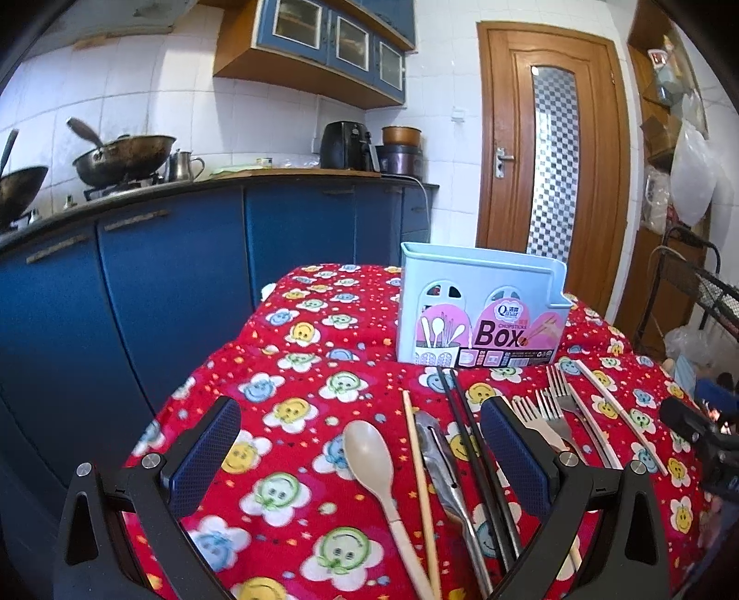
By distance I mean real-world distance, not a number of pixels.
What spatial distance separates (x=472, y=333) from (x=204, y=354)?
2.184ft

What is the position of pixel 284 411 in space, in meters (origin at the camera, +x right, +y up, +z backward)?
(-0.062, -0.074, -0.211)

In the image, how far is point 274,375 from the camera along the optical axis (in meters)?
0.250

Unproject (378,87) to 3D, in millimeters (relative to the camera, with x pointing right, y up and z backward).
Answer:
(78, 1215, -1153)

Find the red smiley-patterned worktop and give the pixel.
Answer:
(287, 369)

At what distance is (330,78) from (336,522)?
150.7cm

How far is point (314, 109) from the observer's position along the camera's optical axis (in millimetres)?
1243

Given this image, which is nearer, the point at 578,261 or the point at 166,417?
the point at 166,417

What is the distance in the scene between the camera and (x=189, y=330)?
1.994 feet

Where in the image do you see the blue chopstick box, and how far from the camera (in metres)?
(480, 314), 0.247 metres

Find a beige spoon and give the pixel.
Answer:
[370, 457]

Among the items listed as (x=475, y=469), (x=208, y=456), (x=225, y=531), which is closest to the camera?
(x=208, y=456)

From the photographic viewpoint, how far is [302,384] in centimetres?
24.1

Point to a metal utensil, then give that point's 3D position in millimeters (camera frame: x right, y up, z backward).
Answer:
(438, 457), at (50, -94, -170)

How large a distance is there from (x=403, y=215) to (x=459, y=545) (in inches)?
53.94

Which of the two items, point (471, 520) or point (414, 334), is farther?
point (414, 334)

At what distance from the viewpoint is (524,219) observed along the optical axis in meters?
1.316

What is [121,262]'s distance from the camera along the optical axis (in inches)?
16.58

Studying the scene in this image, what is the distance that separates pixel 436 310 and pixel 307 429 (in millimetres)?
148

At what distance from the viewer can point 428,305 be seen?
252mm

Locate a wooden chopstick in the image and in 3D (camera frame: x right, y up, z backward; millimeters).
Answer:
(417, 466), at (35, -96, -163)

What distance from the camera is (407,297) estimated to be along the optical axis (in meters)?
0.258
